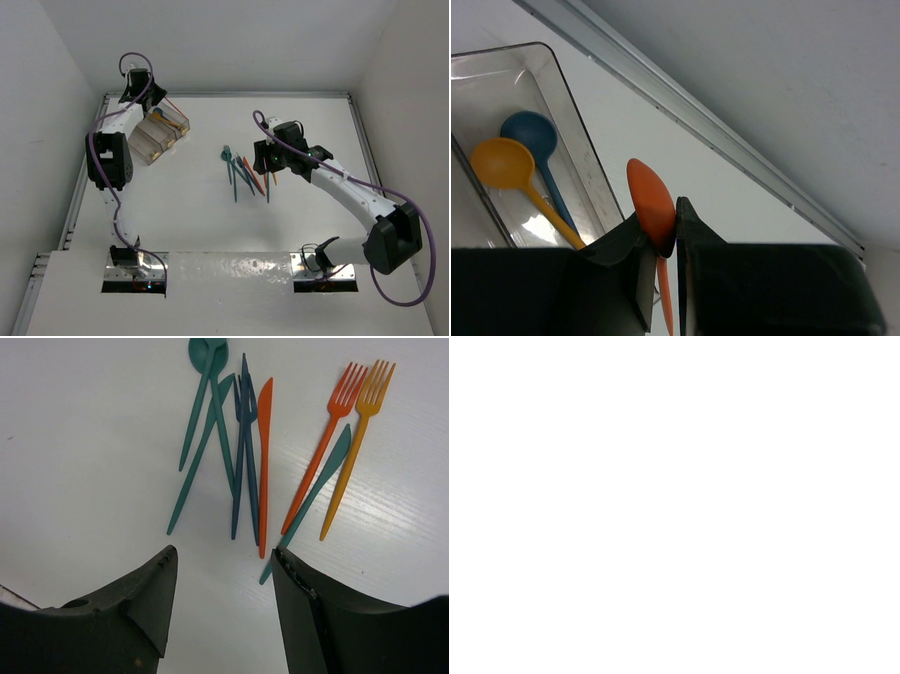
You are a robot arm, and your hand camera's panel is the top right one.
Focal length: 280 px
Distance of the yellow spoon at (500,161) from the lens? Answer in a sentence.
The distance between the lens and the yellow spoon at (500,161) is 209 mm.

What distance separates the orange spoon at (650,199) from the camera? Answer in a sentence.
The photo places the orange spoon at (650,199) at a depth of 115 mm.

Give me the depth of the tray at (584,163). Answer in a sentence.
The tray at (584,163) appears at a camera distance of 233 mm.

